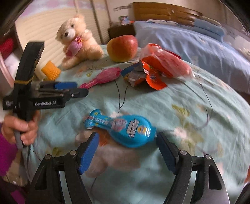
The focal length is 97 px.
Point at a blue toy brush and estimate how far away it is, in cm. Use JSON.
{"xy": [126, 128], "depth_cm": 11.6}
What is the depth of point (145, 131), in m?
0.11
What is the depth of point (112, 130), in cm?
12.2
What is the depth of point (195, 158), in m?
0.06
